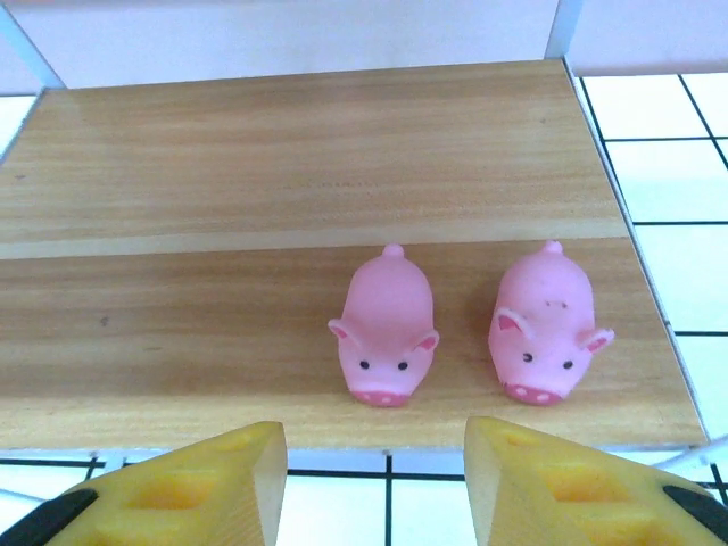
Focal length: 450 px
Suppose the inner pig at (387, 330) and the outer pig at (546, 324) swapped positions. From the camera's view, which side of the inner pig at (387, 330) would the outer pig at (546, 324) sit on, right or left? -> left
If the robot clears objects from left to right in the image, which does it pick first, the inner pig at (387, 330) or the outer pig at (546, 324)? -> the inner pig
